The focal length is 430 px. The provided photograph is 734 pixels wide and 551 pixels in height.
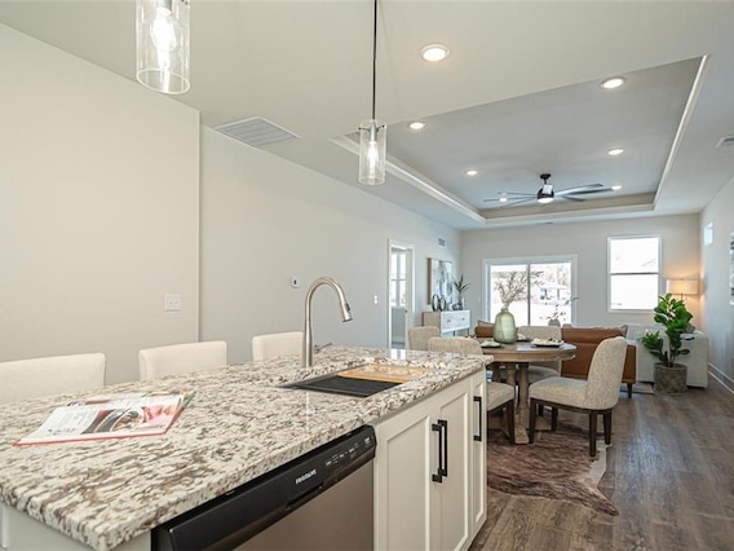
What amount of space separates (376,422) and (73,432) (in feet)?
2.54

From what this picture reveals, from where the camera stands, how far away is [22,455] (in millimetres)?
926

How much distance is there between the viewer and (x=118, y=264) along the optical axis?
2983 millimetres

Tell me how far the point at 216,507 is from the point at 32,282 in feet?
8.11

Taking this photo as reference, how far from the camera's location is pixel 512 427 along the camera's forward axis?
3.59m

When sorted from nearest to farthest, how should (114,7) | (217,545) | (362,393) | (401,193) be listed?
1. (217,545)
2. (362,393)
3. (114,7)
4. (401,193)

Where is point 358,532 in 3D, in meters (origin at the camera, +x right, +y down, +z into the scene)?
(-0.02, 0.70, 1.18)

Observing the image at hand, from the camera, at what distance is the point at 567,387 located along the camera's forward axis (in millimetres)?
3459

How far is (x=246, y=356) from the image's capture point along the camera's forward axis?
410 centimetres

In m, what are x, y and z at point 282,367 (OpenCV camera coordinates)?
(-0.38, 0.42, 1.96)

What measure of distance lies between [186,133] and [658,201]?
22.1 feet

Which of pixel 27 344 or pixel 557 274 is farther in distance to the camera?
pixel 557 274

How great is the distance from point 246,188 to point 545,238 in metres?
6.83

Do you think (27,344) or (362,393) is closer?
(362,393)

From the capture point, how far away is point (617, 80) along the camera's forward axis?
343 cm

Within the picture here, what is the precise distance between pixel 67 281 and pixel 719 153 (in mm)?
5702

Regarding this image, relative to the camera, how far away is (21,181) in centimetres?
254

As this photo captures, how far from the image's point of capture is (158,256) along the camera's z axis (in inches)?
127

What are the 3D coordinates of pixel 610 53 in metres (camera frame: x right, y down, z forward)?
(1.46, -1.33, 2.56)

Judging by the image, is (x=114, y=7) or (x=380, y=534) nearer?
(x=380, y=534)

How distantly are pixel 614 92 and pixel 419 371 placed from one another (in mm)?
3212

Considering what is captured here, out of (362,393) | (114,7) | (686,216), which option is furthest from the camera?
(686,216)

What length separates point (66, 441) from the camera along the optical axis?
3.28 ft
